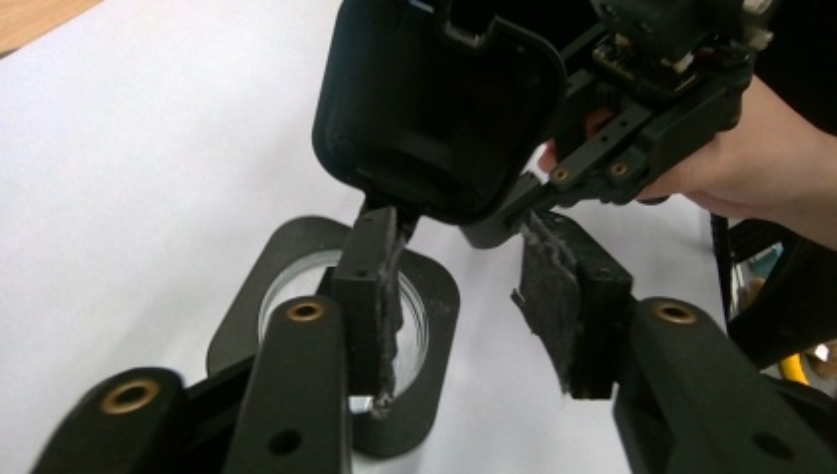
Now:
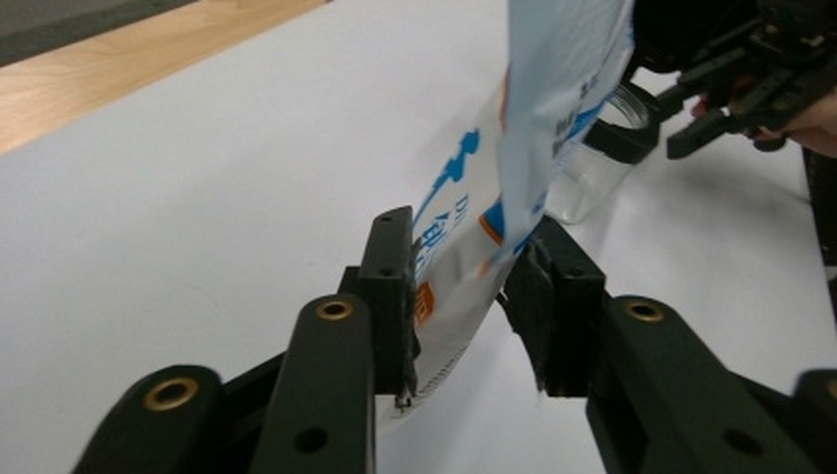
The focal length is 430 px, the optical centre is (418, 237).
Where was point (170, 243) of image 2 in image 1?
out of view
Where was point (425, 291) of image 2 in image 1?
moved
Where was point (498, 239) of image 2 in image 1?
moved
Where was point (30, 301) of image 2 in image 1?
out of view
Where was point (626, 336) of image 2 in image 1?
on the gripper
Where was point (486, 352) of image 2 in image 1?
out of view
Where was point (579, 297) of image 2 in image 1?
on the gripper
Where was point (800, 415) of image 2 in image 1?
on the gripper
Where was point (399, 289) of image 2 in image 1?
on the gripper
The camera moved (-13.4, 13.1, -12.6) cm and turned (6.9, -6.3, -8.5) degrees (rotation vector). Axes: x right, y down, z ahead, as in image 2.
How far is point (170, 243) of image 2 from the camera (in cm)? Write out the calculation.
Same point in image 1: out of view, so can't triangulate
Depth ≈ 21.6 cm
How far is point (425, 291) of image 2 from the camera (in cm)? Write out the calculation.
Same point in image 1: it moved, so can't triangulate
Depth ≈ 9.4 cm
